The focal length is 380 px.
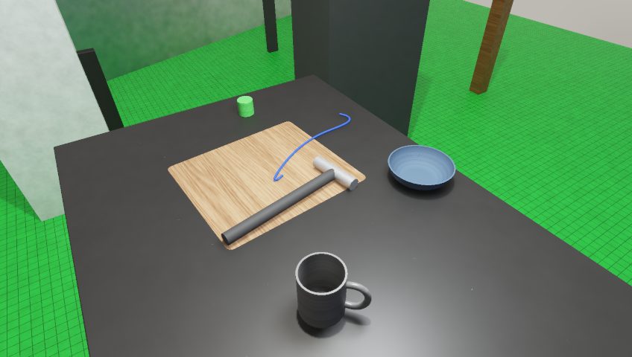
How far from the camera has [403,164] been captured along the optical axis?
33.00 inches

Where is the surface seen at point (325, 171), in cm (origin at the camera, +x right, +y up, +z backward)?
(2.0, 1.5, -81.3)

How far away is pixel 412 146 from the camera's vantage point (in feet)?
2.763

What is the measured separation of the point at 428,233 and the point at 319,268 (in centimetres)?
23.4

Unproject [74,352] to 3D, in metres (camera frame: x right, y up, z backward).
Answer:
(-0.943, -0.679, -1.487)

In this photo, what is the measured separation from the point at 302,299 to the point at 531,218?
1886 millimetres

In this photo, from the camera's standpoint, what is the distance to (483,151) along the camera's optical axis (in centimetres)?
248.7

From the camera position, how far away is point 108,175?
836mm

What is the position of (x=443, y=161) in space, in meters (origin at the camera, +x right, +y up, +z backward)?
(0.274, 0.036, -0.818)

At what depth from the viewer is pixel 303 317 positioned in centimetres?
55.8

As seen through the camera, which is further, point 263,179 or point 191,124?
point 191,124

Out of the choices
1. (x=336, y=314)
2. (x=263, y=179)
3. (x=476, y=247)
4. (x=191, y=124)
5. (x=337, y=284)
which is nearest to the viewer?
(x=336, y=314)

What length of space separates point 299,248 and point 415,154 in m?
0.354

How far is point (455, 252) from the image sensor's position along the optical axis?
2.160 feet

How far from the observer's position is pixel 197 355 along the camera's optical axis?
1.721ft

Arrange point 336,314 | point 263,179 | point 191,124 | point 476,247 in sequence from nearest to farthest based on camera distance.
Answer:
point 336,314 → point 476,247 → point 263,179 → point 191,124

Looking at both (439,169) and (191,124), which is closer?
(439,169)

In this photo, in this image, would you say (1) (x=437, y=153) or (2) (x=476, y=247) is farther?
(1) (x=437, y=153)

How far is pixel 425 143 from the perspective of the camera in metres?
2.561

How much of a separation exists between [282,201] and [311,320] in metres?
0.248

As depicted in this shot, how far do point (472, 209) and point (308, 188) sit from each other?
320mm

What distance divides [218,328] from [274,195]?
0.967 ft

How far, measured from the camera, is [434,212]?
28.93 inches
